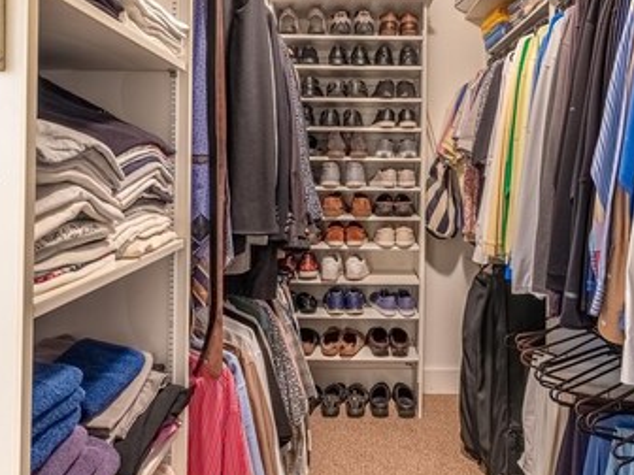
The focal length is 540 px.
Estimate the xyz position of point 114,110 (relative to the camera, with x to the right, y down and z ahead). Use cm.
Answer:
(-39, -25, 106)

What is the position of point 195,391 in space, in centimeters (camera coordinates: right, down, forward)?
(-24, 31, 118)

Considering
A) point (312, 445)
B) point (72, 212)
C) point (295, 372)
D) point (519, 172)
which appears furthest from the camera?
point (312, 445)

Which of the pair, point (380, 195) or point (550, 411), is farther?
point (380, 195)

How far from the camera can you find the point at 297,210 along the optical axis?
159cm

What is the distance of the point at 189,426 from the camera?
1.19 m

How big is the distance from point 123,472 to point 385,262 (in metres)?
2.07

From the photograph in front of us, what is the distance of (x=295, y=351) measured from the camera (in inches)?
75.7

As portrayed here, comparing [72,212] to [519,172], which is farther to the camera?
[519,172]

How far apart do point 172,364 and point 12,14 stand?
71 centimetres

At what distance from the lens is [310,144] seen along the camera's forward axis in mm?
2645

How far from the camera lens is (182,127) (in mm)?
1048

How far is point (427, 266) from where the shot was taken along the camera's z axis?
2.85 metres

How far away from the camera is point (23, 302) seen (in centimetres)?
56

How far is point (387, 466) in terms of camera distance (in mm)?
2183

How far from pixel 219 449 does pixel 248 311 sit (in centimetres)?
53

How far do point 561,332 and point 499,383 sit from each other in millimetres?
594

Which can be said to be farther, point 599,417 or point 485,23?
point 485,23

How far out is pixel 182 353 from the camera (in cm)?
108

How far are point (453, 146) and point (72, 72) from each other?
1.59 m

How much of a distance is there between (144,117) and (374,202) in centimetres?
175

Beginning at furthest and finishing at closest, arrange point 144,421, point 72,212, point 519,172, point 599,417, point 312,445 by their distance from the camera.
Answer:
point 312,445, point 519,172, point 599,417, point 144,421, point 72,212

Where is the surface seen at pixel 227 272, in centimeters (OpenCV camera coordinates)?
(-22, 8, 141)
